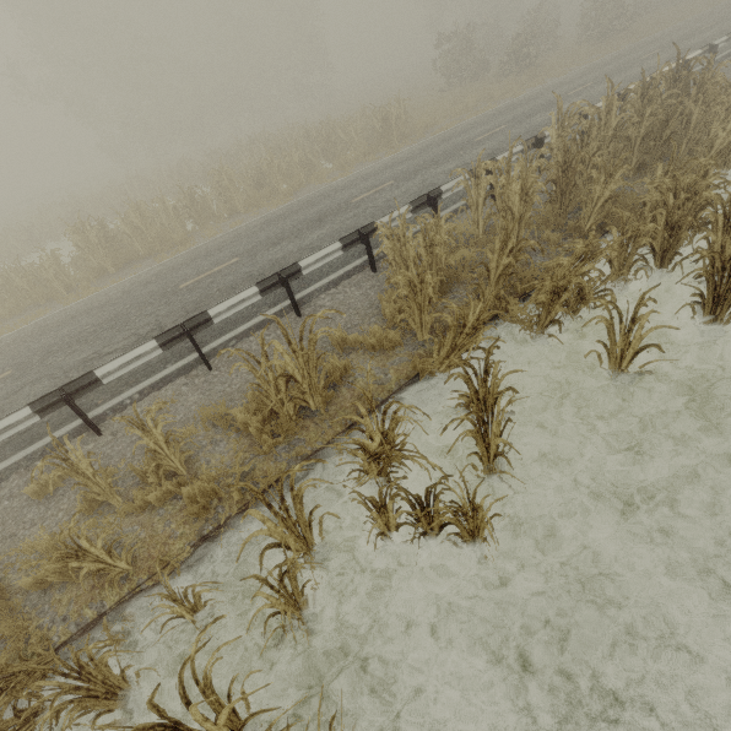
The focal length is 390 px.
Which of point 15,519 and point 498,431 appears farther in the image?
point 15,519

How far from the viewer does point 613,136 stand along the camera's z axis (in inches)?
340

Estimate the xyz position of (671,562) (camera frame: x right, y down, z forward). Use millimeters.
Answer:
(2972, 1918, 3812)

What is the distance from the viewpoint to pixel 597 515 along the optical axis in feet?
14.2

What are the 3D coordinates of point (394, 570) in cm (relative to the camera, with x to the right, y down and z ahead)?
(32, 232, 436)

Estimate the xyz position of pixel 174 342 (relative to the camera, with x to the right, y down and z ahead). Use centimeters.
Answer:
(-336, -39, 687)

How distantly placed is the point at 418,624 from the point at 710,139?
35.4 ft

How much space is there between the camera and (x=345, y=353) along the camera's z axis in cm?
654

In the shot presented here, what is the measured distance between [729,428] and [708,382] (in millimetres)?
837

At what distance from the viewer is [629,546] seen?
400 centimetres

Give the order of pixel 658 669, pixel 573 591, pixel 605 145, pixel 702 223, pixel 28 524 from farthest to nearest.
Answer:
pixel 605 145
pixel 702 223
pixel 28 524
pixel 573 591
pixel 658 669

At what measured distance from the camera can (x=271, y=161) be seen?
55.0 ft

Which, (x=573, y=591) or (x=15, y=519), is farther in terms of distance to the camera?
(x=15, y=519)

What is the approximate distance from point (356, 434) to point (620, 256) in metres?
5.13

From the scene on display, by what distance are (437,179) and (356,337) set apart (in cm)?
799

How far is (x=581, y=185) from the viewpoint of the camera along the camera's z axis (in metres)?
8.29

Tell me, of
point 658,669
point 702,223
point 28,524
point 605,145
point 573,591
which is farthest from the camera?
point 605,145

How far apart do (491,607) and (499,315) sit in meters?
4.34

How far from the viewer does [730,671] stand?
313 cm

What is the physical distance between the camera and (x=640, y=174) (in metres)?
9.30

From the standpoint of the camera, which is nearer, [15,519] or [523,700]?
[523,700]

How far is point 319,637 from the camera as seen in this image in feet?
13.2
